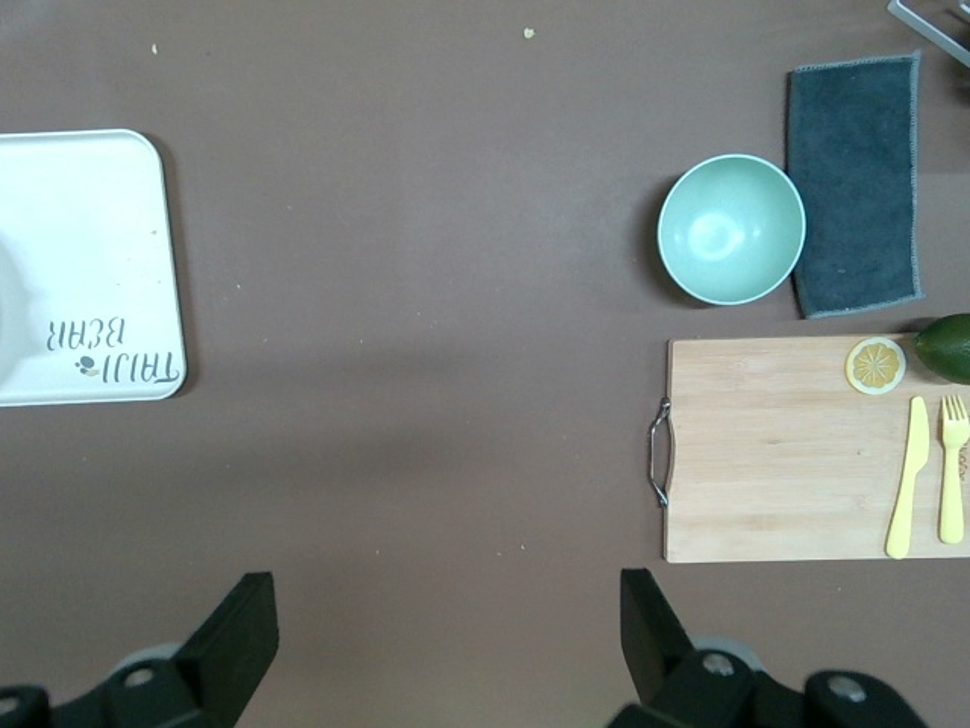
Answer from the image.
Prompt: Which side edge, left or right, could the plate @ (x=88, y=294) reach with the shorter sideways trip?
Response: Left.

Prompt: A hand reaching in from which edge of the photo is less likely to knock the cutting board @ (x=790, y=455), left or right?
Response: Left.

